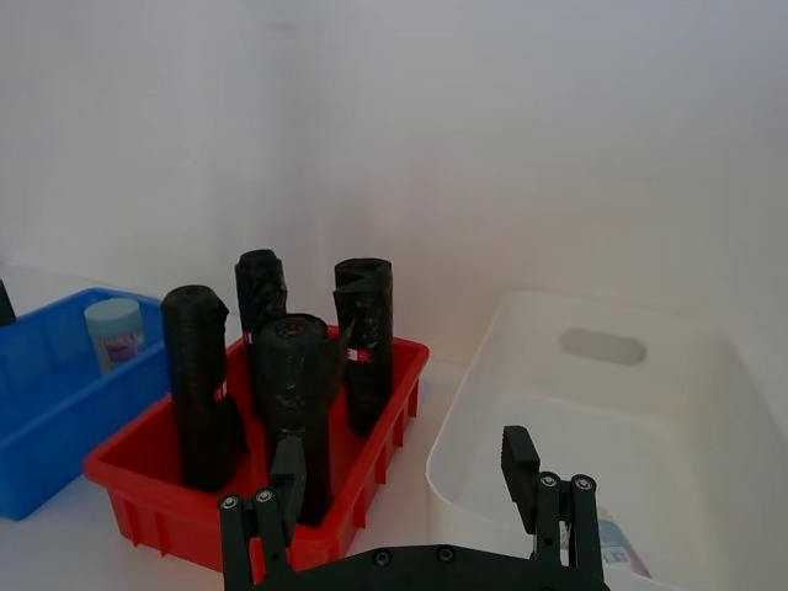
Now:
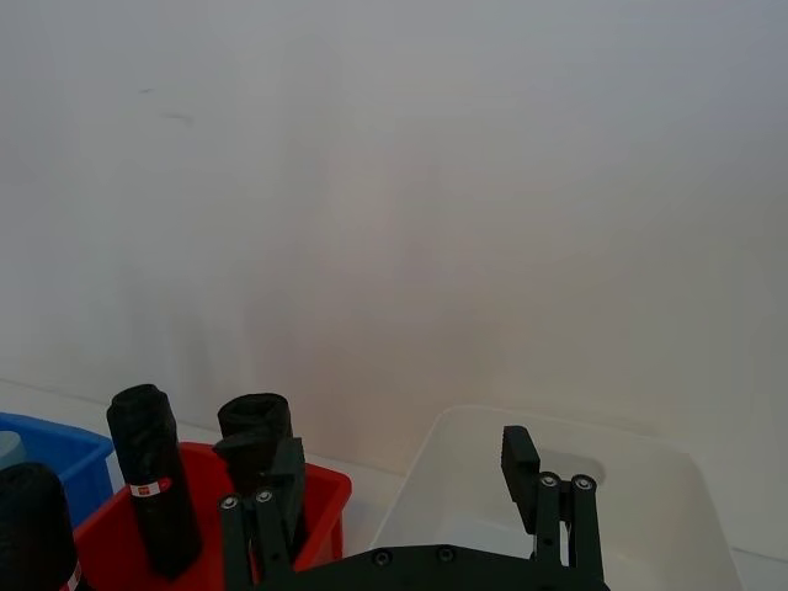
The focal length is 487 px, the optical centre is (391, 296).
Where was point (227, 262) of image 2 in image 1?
[315, 165]
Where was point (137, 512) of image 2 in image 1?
[248, 360]
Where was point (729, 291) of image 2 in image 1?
[768, 195]
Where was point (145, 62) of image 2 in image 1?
out of view
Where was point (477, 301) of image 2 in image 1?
[543, 203]
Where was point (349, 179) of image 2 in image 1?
[438, 88]
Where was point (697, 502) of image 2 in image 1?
[724, 368]
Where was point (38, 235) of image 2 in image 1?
[136, 138]
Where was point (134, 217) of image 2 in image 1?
[231, 121]
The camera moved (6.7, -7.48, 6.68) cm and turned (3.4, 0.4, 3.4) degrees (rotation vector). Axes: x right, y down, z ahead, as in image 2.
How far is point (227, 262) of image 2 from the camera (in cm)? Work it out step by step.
Match in image 1: (315, 165)
Lens distortion: small
With the camera's turn undone = (315, 165) rotated by (-3.4, -0.4, -3.4) degrees = (306, 200)
Parallax in x = 306 - 227 = 79 px
Pixels from centre = 306 - 391 = -85 px
Depth = (focal length * move right - pixels from centre * move ahead) / parallax = (487 * 6.7 - (-85) * 6.68) / 79 = (3262.9 - (-567.8)) / 79 = 3830.7 / 79 = 48.5 cm
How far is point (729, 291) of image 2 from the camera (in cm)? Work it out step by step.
Match in image 1: (768, 195)
Lens distortion: small
With the camera's turn undone = (768, 195) rotated by (-3.4, -0.4, -3.4) degrees = (753, 204)
Parallax in y = 204 - 291 = -87 px
Pixels from centre = 204 - 296 = -92 px
Depth = (focal length * move down - pixels from centre * move ahead) / parallax = (487 * (-7.48) - (-92) * 6.68) / (-87) = (-3642.76 - (-614.56)) / (-87) = -3028.2 / (-87) = 34.8 cm
